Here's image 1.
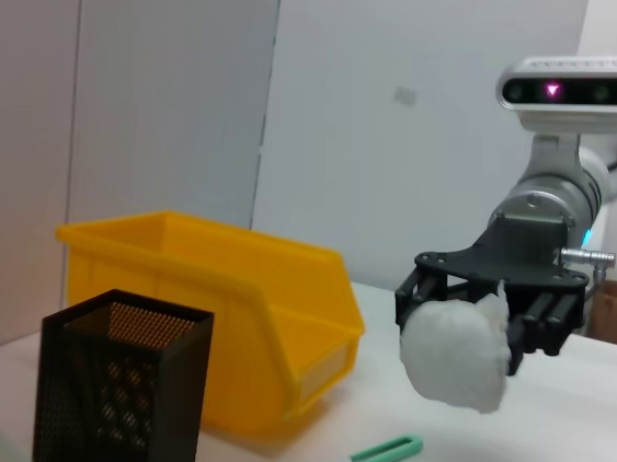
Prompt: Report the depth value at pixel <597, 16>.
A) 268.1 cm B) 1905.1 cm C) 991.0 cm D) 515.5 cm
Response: A) 268.1 cm

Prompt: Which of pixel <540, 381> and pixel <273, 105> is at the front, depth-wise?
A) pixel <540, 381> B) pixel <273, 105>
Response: A) pixel <540, 381>

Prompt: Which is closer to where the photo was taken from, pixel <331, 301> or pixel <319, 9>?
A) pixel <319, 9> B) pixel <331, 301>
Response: B) pixel <331, 301>

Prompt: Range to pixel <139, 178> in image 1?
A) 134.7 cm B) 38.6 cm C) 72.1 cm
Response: C) 72.1 cm

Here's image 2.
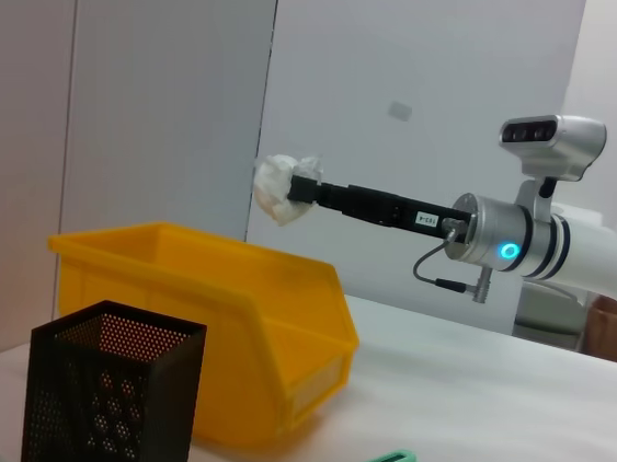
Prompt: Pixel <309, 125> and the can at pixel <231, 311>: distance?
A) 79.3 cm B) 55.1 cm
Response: B) 55.1 cm

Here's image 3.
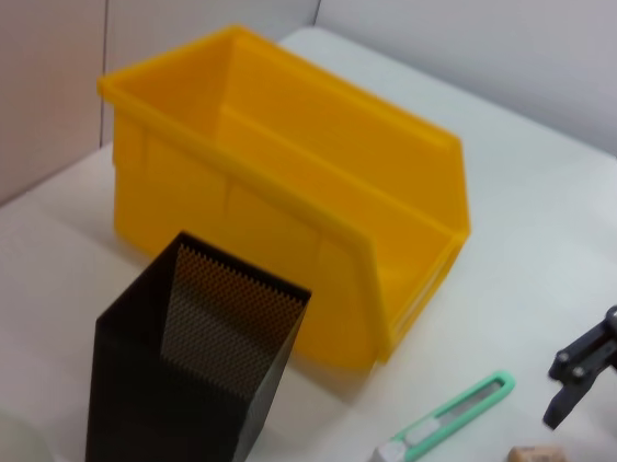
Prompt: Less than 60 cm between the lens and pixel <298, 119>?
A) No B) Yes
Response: B) Yes

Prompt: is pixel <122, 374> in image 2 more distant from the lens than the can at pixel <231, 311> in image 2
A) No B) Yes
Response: A) No

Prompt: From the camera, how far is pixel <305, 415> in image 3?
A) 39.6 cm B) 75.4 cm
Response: A) 39.6 cm

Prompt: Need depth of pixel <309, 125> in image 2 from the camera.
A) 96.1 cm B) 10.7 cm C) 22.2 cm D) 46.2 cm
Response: A) 96.1 cm

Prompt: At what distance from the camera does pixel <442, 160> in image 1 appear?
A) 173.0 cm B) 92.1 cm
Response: B) 92.1 cm

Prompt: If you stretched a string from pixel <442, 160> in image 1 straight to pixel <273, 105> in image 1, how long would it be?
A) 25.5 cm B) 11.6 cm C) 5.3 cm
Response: A) 25.5 cm

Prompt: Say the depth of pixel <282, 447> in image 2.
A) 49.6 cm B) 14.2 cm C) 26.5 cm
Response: A) 49.6 cm

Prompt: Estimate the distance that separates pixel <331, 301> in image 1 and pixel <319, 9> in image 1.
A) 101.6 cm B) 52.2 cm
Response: B) 52.2 cm

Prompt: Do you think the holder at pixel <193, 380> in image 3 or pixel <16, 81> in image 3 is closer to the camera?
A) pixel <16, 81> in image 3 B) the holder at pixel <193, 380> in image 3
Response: B) the holder at pixel <193, 380> in image 3

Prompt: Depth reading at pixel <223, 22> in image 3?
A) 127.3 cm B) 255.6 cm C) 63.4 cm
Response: C) 63.4 cm

